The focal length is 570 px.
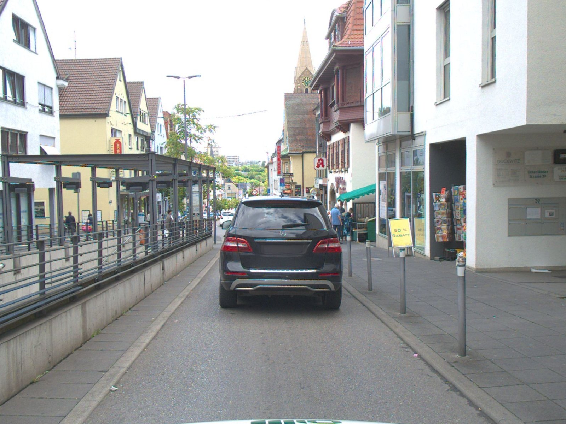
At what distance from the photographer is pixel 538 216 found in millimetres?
12844

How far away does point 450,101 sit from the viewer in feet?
46.7

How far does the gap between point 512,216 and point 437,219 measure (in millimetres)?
2941

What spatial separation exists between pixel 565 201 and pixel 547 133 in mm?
1510

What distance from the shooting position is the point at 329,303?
29.2 feet

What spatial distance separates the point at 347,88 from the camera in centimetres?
2875

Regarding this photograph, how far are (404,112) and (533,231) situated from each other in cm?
595

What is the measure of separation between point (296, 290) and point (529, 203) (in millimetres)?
7128

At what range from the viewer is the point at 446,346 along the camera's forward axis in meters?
6.46

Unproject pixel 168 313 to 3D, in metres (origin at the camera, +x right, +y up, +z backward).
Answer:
(-1.69, -1.42, -8.38)

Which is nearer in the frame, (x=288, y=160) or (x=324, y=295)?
(x=324, y=295)

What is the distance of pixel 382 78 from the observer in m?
18.6

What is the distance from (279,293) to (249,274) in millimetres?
711

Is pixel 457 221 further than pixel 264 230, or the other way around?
pixel 457 221

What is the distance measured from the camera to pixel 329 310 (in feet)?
28.9

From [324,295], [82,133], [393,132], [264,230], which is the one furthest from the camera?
[82,133]

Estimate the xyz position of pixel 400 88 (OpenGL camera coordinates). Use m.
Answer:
(3.90, 3.90, -18.99)

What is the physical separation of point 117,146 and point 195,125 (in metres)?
15.1

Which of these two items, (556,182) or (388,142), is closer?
(556,182)

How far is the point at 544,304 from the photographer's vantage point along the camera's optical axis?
28.2ft

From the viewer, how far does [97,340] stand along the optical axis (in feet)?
21.6

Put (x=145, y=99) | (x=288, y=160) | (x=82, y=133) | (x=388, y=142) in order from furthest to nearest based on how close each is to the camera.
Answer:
(x=288, y=160) → (x=145, y=99) → (x=82, y=133) → (x=388, y=142)

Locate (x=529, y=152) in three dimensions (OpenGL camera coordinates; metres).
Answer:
(5.44, 1.25, -12.76)
